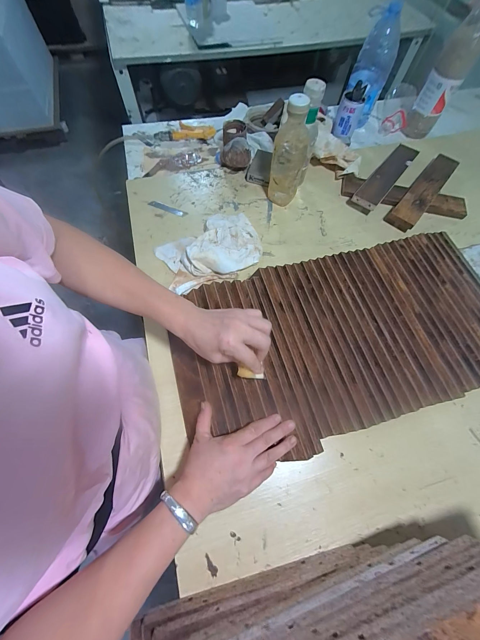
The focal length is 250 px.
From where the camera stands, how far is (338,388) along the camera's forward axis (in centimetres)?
39.7

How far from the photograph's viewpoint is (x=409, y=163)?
669 millimetres

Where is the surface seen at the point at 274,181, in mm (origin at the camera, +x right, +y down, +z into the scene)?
(82, -327, 579)

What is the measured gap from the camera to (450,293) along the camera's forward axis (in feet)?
1.57

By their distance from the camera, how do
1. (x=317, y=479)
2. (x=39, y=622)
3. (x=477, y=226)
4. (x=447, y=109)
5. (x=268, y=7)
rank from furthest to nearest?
(x=268, y=7) → (x=447, y=109) → (x=477, y=226) → (x=317, y=479) → (x=39, y=622)

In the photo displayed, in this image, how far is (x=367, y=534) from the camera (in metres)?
0.37

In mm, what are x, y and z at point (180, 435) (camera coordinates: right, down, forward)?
(-101, 196, 418)

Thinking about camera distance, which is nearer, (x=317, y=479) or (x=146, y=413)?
(x=146, y=413)

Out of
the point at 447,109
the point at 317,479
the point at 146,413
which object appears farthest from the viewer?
the point at 447,109

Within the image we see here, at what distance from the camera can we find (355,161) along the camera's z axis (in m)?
0.64

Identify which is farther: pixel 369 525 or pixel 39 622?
pixel 369 525

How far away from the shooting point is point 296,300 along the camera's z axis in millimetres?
460

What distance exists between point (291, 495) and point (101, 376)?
338 mm

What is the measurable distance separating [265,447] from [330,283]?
0.31 metres

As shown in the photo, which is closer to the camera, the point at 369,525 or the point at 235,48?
the point at 369,525

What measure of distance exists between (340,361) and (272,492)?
0.772 feet

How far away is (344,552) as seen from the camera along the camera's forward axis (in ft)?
1.15

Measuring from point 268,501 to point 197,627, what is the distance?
0.510 feet

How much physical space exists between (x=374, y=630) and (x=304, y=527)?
151 millimetres

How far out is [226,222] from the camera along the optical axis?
0.56 metres

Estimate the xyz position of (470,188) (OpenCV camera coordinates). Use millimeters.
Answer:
(669, -382, 712)

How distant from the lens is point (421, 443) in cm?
42.5

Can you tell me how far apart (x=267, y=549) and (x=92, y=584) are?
0.23 m
